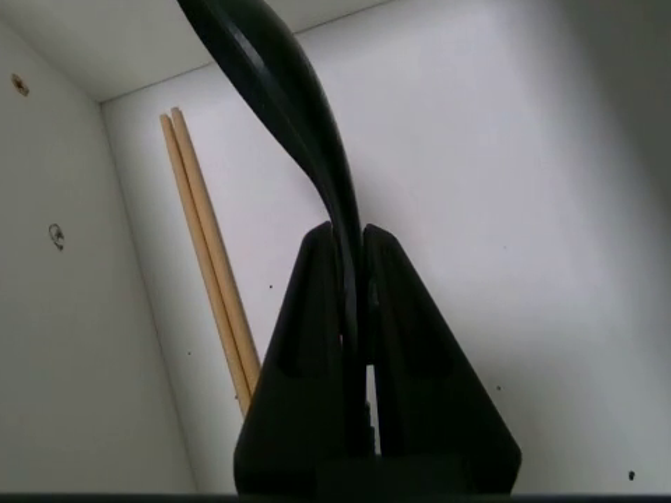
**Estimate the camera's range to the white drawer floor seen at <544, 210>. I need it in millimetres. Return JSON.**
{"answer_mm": 208}

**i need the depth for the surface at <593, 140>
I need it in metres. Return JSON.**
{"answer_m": 0.210}

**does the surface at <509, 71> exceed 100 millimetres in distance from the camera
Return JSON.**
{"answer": true}

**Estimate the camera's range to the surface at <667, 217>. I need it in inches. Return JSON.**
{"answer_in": 8.0}

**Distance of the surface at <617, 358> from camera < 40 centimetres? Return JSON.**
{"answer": true}

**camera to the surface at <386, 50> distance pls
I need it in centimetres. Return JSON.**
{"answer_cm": 22.5}

